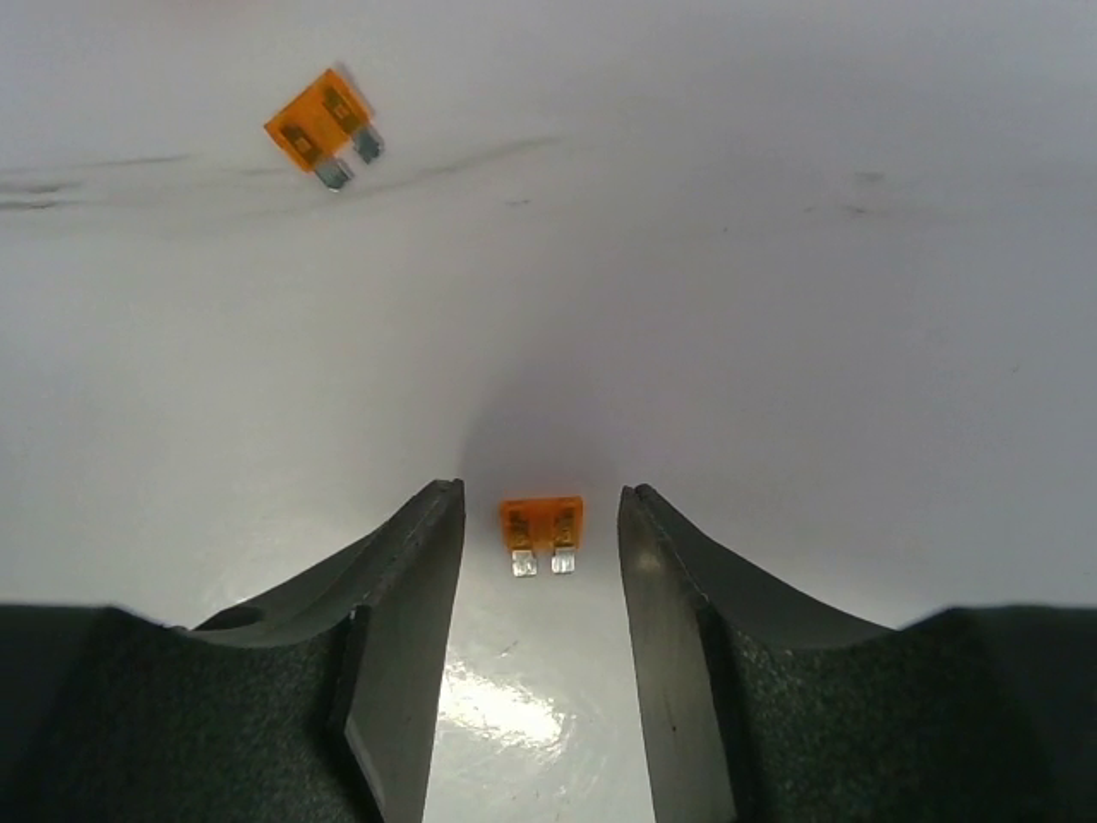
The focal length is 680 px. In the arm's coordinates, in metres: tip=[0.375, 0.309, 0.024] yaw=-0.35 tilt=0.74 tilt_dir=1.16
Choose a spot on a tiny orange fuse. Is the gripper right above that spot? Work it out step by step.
Tiny orange fuse: pixel (545, 523)
Spot straight below the gripper: (527, 488)
Offset right in the image: about 0.005 m
Offset up in the image: about -0.008 m
Image right, in the arm's axes = (cos(yaw), sin(yaw)) = (cos(-0.35), sin(-0.35)) = (0.939, -0.343)
Image up, in the arm's axes = (-sin(yaw), cos(yaw)) = (0.343, 0.939)
Move = offset right * image right + offset up * image up = 0.005 * (0.939, -0.343) + (-0.008) * (0.343, 0.939) = (0.002, -0.009) m
Goal = tip + move = (0.375, 0.309) + (0.002, -0.009) = (0.377, 0.300) m
Length of the move = sqrt(0.002^2 + (-0.009)^2) = 0.009 m
Lined up (within 0.02 m)? 0.009 < 0.02, so yes
